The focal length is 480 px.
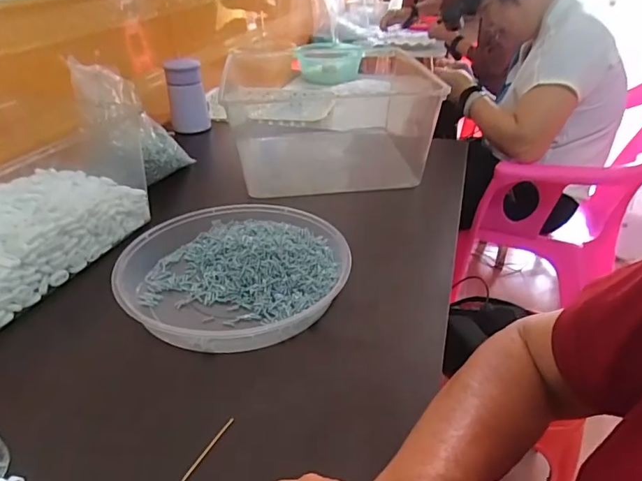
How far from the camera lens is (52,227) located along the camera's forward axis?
0.496 meters

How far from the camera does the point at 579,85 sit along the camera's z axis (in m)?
1.084

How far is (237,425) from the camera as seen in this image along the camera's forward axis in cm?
36.7

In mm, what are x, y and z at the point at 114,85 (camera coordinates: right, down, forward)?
(-292, -219, 690)

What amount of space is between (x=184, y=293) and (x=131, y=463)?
19.4cm

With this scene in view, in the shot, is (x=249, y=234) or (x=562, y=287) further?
(x=562, y=287)

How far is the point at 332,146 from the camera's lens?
88.0 centimetres

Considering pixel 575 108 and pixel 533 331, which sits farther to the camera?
pixel 575 108

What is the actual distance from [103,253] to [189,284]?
0.432 feet

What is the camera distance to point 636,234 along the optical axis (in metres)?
1.820

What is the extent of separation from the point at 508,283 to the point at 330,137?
1139mm

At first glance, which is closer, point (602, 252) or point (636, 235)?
point (602, 252)

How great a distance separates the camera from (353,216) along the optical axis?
0.710 m

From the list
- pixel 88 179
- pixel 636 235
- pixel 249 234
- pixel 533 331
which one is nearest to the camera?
pixel 533 331

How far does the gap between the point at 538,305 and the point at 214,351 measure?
1.548 metres

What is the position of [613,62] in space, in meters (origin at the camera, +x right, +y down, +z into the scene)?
(0.664, -0.404, 1.090)

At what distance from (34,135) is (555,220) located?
114.6cm

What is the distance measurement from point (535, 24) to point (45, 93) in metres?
1.072

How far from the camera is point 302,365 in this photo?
0.424 meters

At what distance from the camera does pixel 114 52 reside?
897 millimetres

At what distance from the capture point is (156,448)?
1.136 feet

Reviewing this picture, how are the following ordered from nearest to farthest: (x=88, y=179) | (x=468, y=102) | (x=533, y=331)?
(x=533, y=331)
(x=88, y=179)
(x=468, y=102)

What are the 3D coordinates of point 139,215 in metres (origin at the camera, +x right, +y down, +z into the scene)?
(-0.232, -0.032, 0.617)
